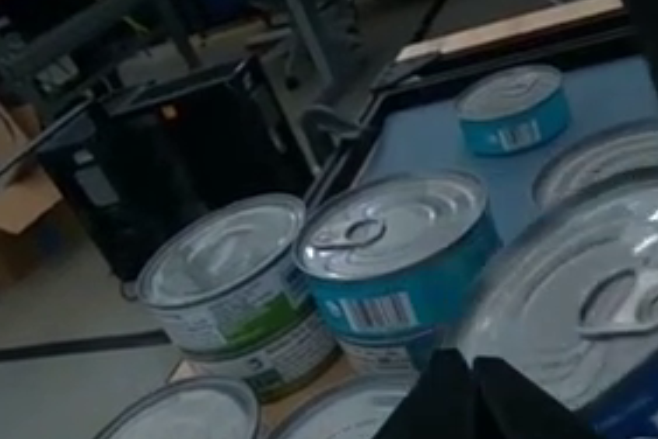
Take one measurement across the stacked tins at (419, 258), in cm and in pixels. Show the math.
Actual size ≈ 7.9 cm
Opposite edges: (320, 313), (490, 220)
Apparent size = sqrt((490 - 320)^2 + (313 - 220)^2) = 194 px
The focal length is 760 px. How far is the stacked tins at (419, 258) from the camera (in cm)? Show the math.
Distance = focal length * actual size / apparent size = 760 * 7.9 / 194 = 30.9 cm
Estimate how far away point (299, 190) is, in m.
2.555
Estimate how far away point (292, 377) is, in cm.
34.9
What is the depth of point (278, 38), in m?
3.832
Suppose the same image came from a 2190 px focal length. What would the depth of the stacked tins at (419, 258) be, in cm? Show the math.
Distance = focal length * actual size / apparent size = 2190 * 7.9 / 194 = 89.2 cm
